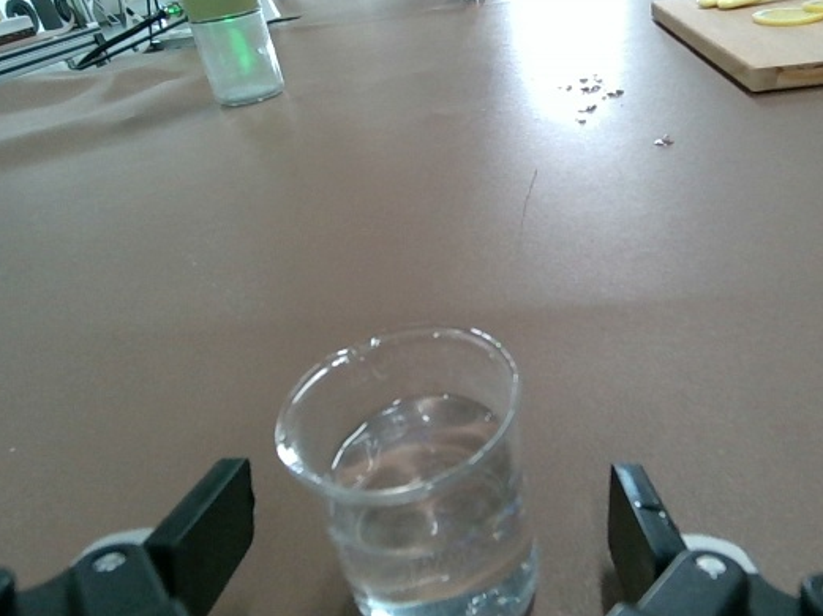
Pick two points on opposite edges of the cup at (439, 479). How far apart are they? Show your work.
True span ≈ 5.3 cm
Endpoints: (316, 491), (521, 472)
Span in pixels = √((521 − 316)² + (491 − 472)²) = 206 px
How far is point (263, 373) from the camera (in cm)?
23.2
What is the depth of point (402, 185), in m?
0.376
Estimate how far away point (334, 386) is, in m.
0.192
